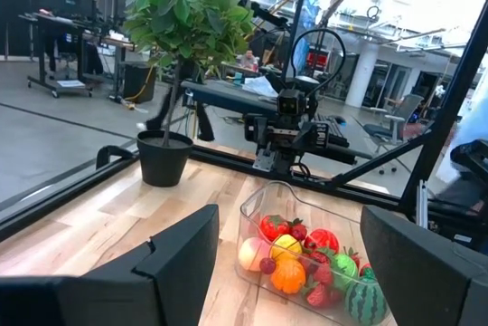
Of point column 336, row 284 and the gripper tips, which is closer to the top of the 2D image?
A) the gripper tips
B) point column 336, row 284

A) the gripper tips

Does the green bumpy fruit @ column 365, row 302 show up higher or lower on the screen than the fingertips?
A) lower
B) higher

A) lower

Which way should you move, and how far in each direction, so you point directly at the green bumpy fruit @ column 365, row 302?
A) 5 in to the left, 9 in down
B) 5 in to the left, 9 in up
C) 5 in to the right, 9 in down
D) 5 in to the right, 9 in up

C) 5 in to the right, 9 in down

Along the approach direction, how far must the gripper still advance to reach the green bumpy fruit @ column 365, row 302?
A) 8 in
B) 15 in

A) 8 in

